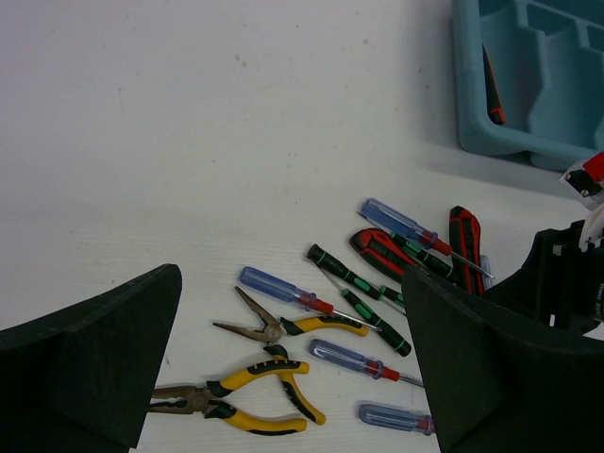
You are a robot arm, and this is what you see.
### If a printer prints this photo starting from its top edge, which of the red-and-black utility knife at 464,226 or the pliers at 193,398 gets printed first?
The red-and-black utility knife

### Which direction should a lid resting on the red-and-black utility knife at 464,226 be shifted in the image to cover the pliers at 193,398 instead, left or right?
Left

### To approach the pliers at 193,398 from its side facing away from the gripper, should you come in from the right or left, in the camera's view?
Left

